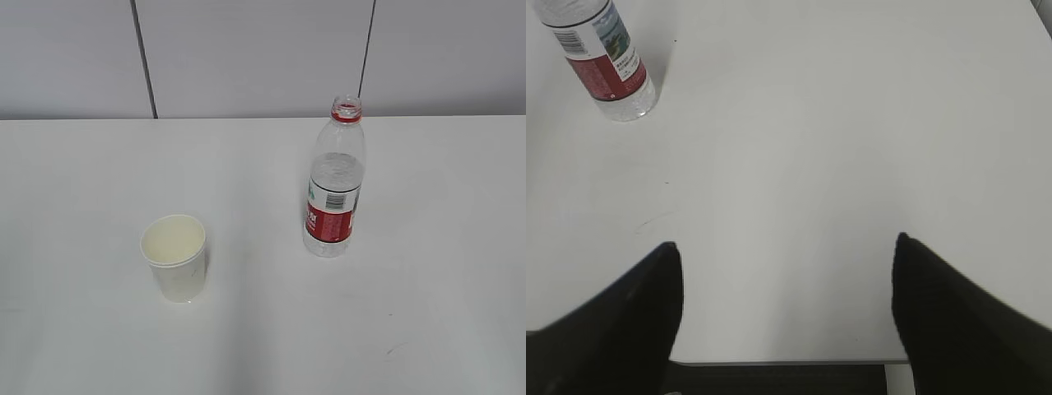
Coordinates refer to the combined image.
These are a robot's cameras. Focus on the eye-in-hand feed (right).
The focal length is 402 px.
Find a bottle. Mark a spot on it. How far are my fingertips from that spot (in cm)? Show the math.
Where the fingertips would meet: pixel (787, 267), depth: about 12.1 cm
Bottle: pixel (604, 57), depth: about 38.3 cm
Ahead = object depth - fingertip depth = 38.3 - 12.1 = 26.2 cm
Right of the fingertips: about -17.4 cm
Down from the fingertips: about -14.3 cm
Total distance = sqrt(ahead^2 + right^2 + down^2) = sqrt(26.2^2 + (-17.4)^2 + (-14.3)^2) = 34.5 cm
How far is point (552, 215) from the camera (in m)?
0.40
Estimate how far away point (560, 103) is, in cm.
48.5
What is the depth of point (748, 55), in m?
0.51
